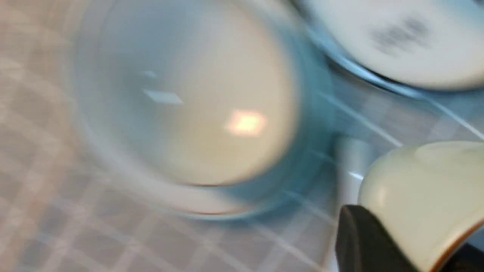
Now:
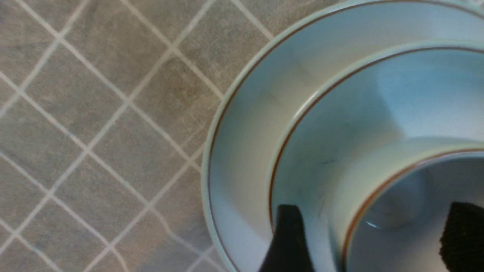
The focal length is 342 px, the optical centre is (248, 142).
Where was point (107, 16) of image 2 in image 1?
out of view
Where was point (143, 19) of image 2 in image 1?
out of view
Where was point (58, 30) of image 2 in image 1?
out of view
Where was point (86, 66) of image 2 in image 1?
out of view
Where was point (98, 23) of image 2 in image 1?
out of view
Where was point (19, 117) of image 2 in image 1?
out of view
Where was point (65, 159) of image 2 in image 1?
out of view
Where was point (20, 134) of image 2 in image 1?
out of view
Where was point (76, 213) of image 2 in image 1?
out of view
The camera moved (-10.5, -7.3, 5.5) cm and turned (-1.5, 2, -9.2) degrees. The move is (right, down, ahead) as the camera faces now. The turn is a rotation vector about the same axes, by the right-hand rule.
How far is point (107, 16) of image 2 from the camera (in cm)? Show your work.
Same point in image 1: out of view, so can't triangulate
Estimated depth ≈ 18.0 cm
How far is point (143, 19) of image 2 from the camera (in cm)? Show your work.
Same point in image 1: out of view, so can't triangulate
Estimated depth ≈ 17.8 cm
